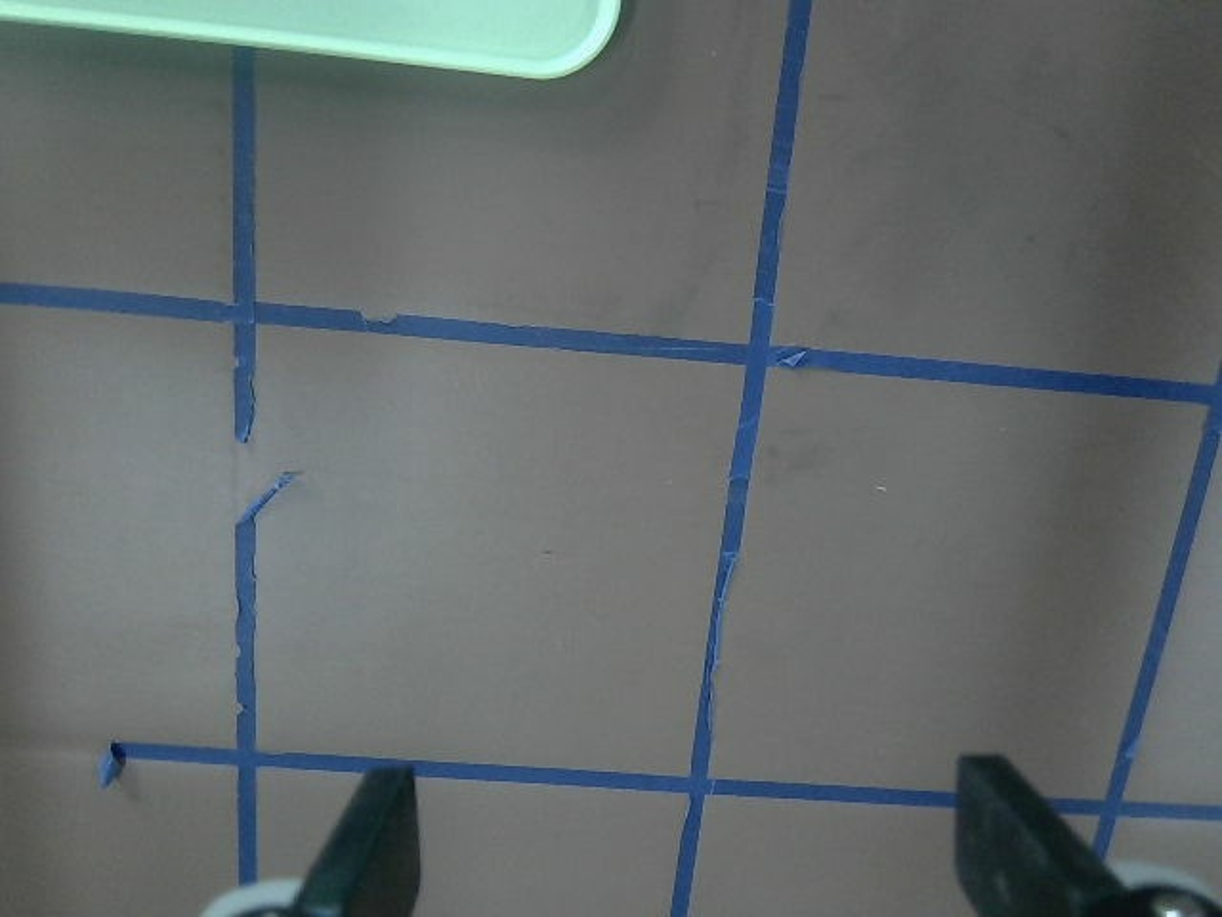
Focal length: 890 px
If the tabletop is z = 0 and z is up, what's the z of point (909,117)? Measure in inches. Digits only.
0.0

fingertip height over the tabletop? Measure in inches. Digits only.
11.0

